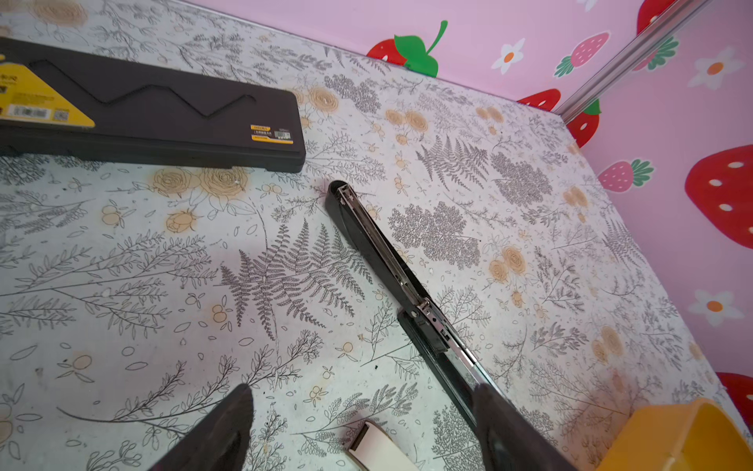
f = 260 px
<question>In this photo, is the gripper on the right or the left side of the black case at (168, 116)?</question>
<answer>right</answer>
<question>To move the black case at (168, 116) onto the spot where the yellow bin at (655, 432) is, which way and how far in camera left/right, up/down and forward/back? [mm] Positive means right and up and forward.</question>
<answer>[+477, -288, +47]</answer>
